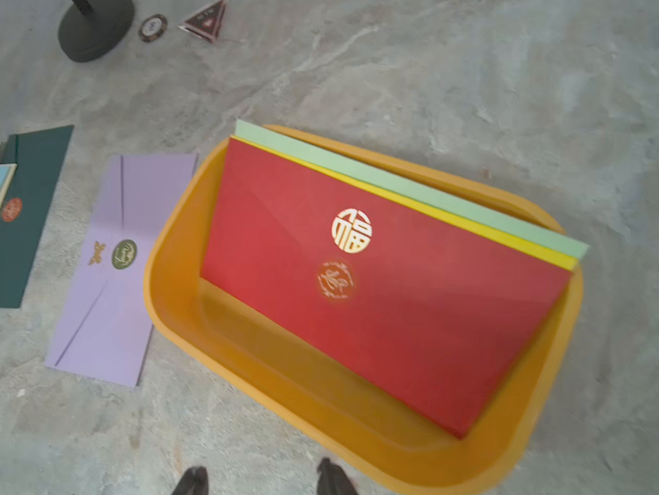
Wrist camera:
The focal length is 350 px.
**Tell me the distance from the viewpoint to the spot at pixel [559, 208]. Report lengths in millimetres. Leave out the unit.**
296

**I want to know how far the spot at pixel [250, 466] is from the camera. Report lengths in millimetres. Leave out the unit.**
244

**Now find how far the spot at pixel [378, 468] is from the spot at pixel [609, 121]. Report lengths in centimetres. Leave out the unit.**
29.4

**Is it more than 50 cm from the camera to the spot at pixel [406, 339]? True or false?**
false

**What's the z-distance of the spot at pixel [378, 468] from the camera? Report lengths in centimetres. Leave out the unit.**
18.4

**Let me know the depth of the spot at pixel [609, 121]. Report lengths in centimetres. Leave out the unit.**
31.8

